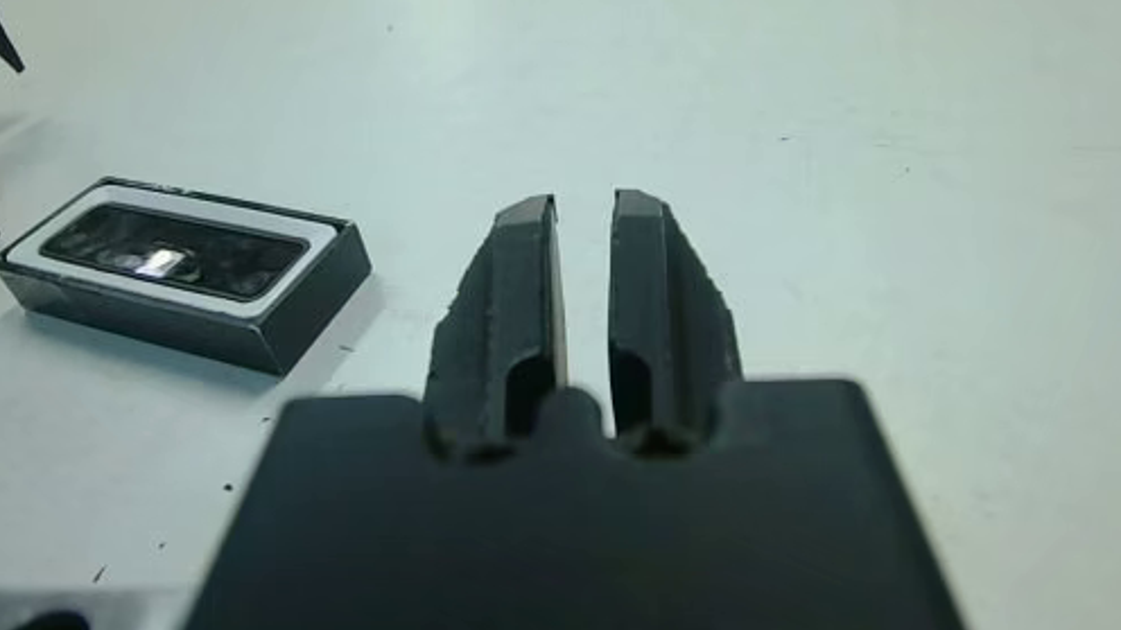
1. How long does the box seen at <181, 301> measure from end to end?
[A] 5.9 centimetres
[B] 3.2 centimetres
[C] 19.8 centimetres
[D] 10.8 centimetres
D
